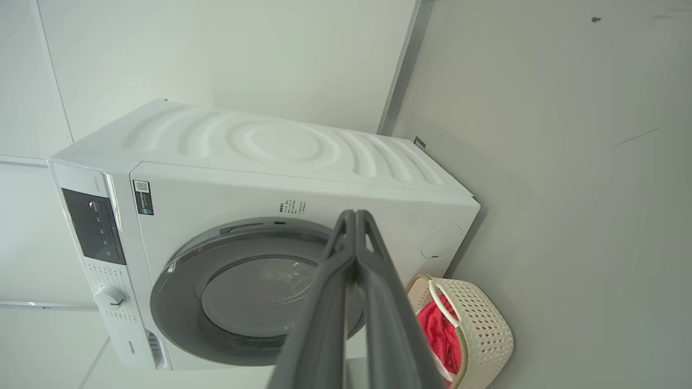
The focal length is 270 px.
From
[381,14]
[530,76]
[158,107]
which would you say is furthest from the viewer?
[381,14]

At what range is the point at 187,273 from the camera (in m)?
0.474

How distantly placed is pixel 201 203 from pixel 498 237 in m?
0.574

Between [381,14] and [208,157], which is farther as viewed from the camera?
[381,14]

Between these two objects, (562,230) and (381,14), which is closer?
(562,230)

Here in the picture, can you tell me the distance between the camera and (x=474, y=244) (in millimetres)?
604

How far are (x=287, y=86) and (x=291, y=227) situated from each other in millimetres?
628

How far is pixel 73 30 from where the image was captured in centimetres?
78.6

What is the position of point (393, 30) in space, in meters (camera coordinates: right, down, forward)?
(0.151, -0.521, 0.879)

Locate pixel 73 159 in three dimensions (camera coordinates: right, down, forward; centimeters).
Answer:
(-42.8, -5.6, 40.4)

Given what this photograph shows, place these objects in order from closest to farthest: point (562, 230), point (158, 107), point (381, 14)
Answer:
point (562, 230) < point (158, 107) < point (381, 14)

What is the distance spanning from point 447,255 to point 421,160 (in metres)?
0.273

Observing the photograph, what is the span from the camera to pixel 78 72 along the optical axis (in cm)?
84.2

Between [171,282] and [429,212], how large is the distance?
50.8 cm

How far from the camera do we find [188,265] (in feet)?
1.520

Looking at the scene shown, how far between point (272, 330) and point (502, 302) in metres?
0.549

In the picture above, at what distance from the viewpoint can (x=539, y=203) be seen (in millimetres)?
465

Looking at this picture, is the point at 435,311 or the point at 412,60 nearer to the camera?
the point at 435,311

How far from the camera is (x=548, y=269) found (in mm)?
425

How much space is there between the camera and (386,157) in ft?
2.341

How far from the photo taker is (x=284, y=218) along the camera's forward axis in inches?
19.26

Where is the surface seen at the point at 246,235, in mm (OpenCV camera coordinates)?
(-174, 71, 455)

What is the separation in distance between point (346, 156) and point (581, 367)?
571mm
